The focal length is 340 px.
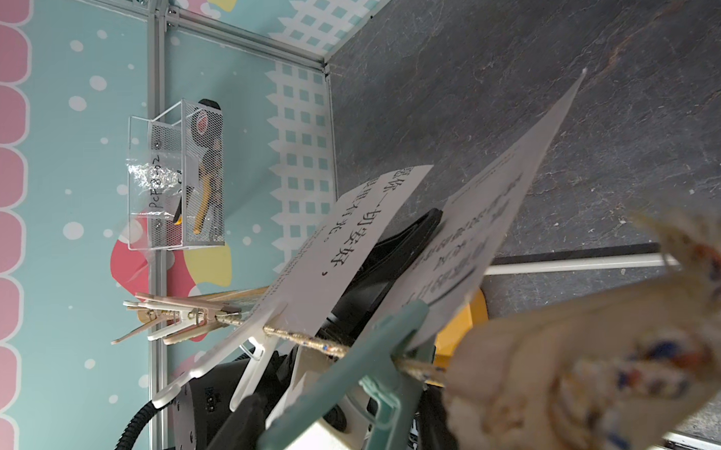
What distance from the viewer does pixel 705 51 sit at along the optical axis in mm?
381

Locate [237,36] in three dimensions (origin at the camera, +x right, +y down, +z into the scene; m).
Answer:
(-0.308, -0.435, 0.828)

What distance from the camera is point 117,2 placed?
672 mm

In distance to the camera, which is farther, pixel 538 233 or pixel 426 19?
pixel 426 19

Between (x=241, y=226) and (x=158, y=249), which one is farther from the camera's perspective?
(x=241, y=226)

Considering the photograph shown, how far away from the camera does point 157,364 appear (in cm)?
63.6

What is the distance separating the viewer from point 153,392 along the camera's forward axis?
24.62 inches

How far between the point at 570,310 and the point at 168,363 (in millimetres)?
772

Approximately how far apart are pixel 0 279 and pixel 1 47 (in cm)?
38.6

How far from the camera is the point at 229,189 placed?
79.3 cm

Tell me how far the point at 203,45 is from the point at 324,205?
47.3cm

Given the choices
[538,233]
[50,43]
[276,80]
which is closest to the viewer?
[538,233]

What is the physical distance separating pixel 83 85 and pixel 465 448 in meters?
0.856

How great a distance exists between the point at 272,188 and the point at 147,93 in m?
0.331

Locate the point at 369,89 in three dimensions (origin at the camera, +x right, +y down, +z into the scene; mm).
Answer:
(17, -291, 791)

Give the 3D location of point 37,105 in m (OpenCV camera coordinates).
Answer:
(-0.595, -0.206, 0.588)

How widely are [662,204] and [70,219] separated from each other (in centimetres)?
89.3

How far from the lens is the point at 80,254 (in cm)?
59.9

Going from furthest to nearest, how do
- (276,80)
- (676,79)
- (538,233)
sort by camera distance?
1. (276,80)
2. (538,233)
3. (676,79)

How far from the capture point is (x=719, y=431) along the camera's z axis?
369 mm

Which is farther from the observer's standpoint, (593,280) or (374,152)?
(374,152)

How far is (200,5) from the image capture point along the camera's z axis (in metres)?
0.747

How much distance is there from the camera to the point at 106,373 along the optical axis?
59.9 centimetres
